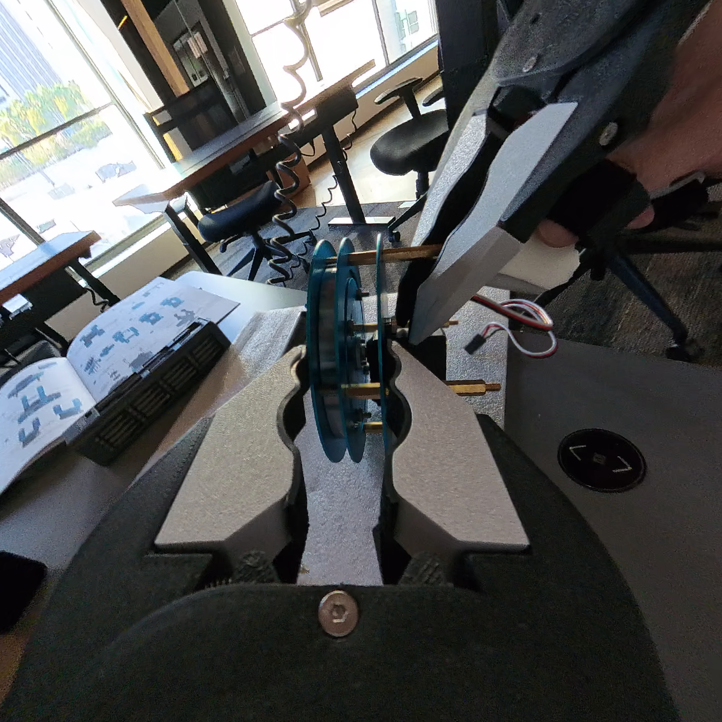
<question>Depth of the surface at [518, 719] from the viewer (millimetres)?</question>
<answer>Roughly 39 millimeters</answer>
<question>Is the surface at [244, 223] less than 4200 millimeters from the camera?</question>
<answer>Yes</answer>
<question>Which is nearer to us in this shot, the open manual seen at [33, 389] or the grey desk seen at [644, 389]?</question>
<answer>The grey desk</answer>
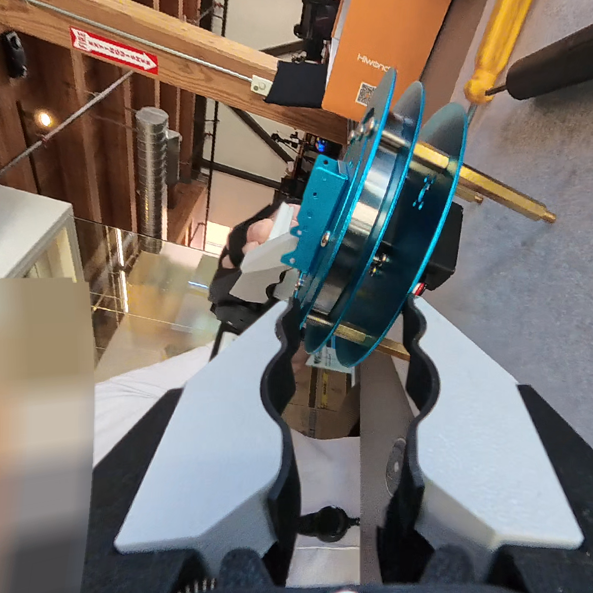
<question>Depth of the surface at [357, 500] from the viewer (millimetres)?</question>
<answer>Roughly 339 millimeters</answer>
<question>Is the yellow screwdriver seen at [506, 15] less than 110 millimeters from the camera?</question>
<answer>No</answer>
<question>Which is nearer to us in this shot, the surface at [496, 221] or the surface at [408, 319]?</question>
<answer>The surface at [408, 319]</answer>
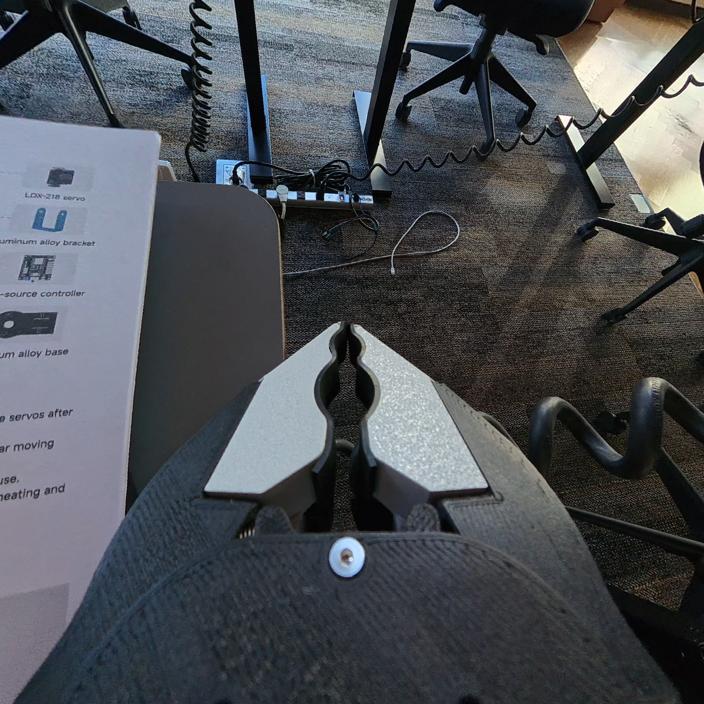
<question>Depth of the power strip seen at [316, 198] from the viewer (millimetres)?</question>
<answer>Roughly 996 millimeters</answer>
<question>Is the dark table seen at [213, 304] less than 200 millimeters from the camera?</question>
<answer>Yes</answer>
<question>Which is nearer to us in this shot, the surface at [318, 134] or the surface at [266, 282]?</question>
<answer>The surface at [266, 282]</answer>
